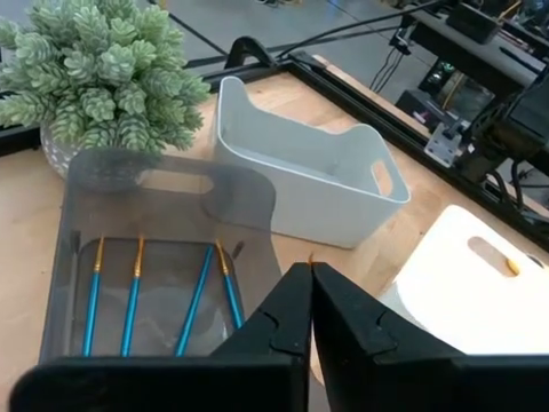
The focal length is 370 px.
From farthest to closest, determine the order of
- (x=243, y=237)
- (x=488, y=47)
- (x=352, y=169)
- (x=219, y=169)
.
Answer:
(x=488, y=47) > (x=352, y=169) > (x=243, y=237) > (x=219, y=169)

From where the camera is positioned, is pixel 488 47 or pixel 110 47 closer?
pixel 110 47

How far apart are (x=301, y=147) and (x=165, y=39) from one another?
0.214 metres

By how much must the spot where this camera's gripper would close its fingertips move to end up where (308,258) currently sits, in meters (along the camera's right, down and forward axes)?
(0.024, 0.031, 0.255)

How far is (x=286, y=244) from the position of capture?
0.367 metres

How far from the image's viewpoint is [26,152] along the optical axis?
314mm

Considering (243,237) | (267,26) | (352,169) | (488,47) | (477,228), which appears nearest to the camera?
(243,237)

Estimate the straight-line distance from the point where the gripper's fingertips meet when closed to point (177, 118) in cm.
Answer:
20.0

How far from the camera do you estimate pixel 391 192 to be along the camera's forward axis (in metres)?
0.377

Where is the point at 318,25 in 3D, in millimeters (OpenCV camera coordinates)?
(499, -2042, 4211)

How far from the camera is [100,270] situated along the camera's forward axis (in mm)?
265

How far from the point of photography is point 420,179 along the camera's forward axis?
59.2cm

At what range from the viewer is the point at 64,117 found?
240mm

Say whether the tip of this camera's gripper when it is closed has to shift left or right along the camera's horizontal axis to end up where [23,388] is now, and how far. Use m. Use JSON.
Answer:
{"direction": "left", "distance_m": 0.034}

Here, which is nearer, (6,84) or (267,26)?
(6,84)

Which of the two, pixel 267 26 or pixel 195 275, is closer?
pixel 195 275

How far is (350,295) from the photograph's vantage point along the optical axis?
0.082 metres

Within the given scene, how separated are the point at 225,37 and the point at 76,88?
3.006 meters

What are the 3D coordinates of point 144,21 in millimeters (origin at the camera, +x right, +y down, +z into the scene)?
(-91, -129, 258)

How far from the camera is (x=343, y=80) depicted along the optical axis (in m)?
0.756

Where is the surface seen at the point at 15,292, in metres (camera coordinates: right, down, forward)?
(-0.166, 0.056, 0.234)

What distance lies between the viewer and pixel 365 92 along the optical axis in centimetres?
75.6

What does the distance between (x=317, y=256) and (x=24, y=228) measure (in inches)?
9.85

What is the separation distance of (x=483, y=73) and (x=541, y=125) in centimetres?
43.1

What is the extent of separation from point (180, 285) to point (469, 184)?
1.717 ft

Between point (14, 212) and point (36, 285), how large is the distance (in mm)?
67

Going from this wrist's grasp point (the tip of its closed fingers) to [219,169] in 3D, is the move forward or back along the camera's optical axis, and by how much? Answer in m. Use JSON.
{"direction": "forward", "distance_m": 0.168}
